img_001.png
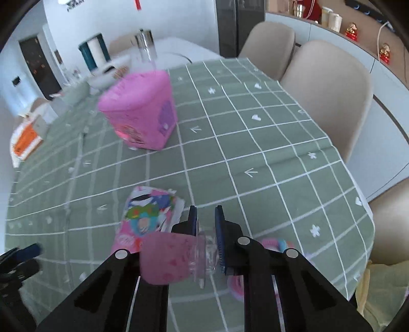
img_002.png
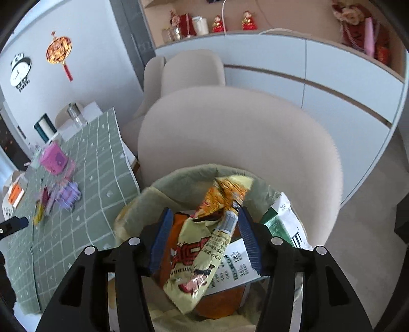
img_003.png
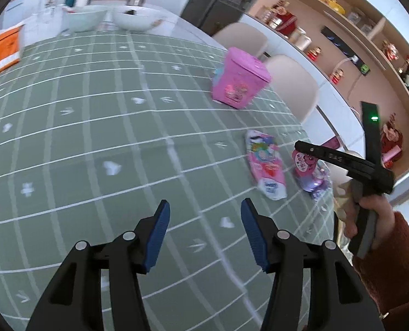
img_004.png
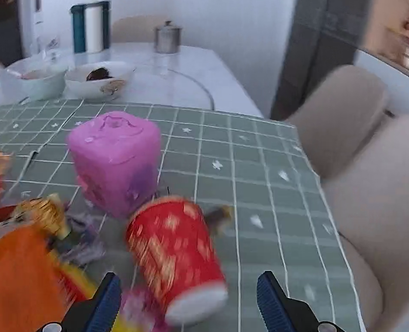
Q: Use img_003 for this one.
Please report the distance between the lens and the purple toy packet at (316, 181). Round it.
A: ~26 cm.
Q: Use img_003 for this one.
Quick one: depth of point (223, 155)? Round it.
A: ~23 cm.
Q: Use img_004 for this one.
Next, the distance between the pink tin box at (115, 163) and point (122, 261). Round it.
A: ~10 cm.
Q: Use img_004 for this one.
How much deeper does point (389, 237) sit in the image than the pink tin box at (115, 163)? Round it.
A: ~37 cm.
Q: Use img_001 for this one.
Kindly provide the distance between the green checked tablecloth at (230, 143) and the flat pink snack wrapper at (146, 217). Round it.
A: ~14 cm.
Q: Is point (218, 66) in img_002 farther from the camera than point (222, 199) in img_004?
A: Yes.
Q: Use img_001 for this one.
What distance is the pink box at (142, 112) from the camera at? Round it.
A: ~15 cm.
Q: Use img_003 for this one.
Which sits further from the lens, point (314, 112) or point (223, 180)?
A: Point (314, 112).
